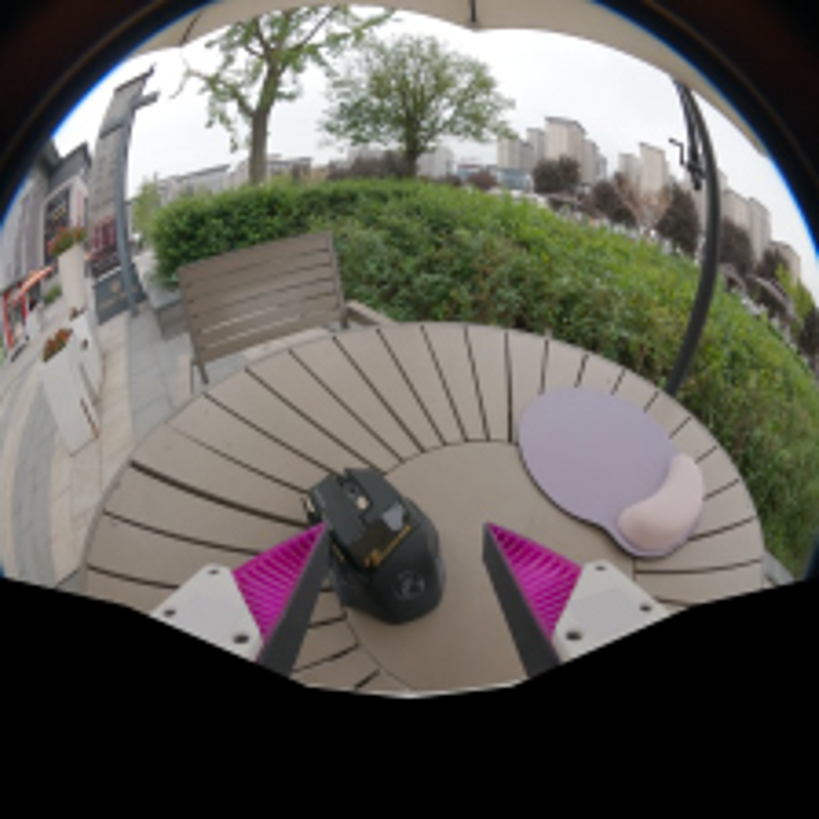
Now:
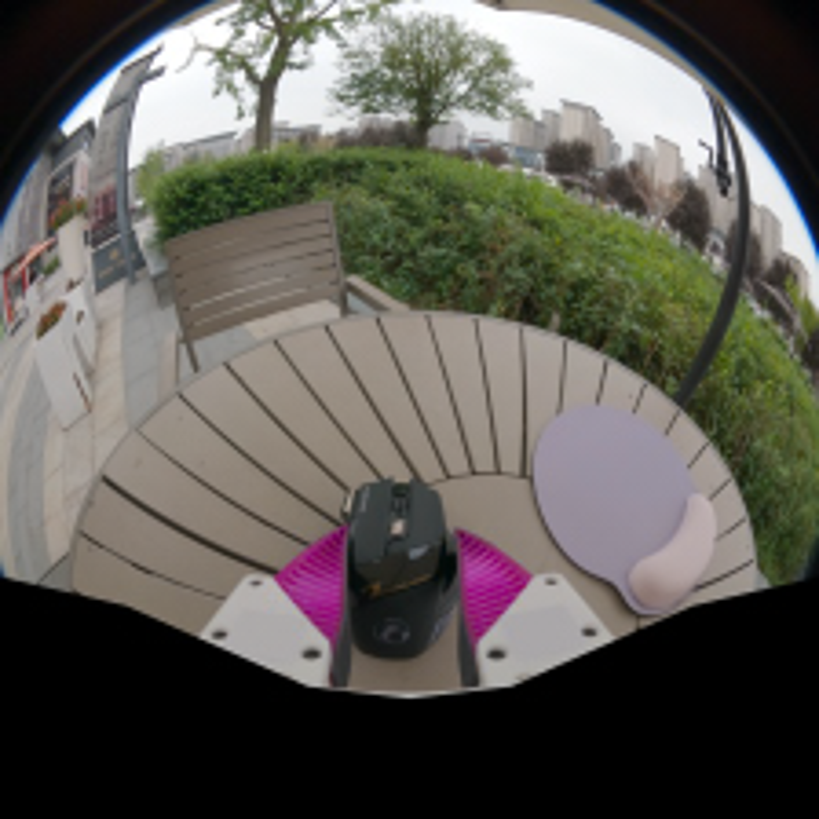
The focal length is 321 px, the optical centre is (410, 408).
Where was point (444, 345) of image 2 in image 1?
[436, 347]
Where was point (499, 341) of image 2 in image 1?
[486, 342]
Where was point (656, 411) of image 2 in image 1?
[634, 392]
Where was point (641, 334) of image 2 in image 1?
[630, 339]
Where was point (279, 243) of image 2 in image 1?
[284, 271]
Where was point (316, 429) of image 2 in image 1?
[330, 413]
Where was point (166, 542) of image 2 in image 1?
[193, 508]
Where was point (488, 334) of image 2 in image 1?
[476, 337]
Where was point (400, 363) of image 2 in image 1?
[399, 363]
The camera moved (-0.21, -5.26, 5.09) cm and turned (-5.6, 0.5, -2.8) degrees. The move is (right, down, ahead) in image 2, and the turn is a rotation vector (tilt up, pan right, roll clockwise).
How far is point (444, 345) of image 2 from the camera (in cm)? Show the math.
Match in image 1: (436, 347)
Lens distortion: small
With the camera's turn undone = (436, 347) rotated by (5.6, -0.5, 2.8) degrees = (438, 315)
Disparity in y = 315 - 345 = -30 px
Pixels from centre = 315 - 408 = -93 px
Depth = (focal length * move down - pixels from centre * move ahead) / disparity = (321 * (-5.26) - (-93) * 5.09) / (-30) = (-1688.46 - (-473.37)) / (-30) = -1215.09 / (-30) = 40.5 cm
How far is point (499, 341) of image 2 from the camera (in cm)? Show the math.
Match in image 1: (486, 342)
Lens distortion: small
With the camera's turn undone = (486, 342) rotated by (5.6, -0.5, 2.8) degrees = (489, 313)
Disparity in y = 313 - 341 = -28 px
Pixels from centre = 313 - 408 = -95 px
Depth = (focal length * move down - pixels from centre * move ahead) / disparity = (321 * (-5.26) - (-95) * 5.09) / (-28) = (-1688.46 - (-483.55)) / (-28) = -1204.91 / (-28) = 43.0 cm
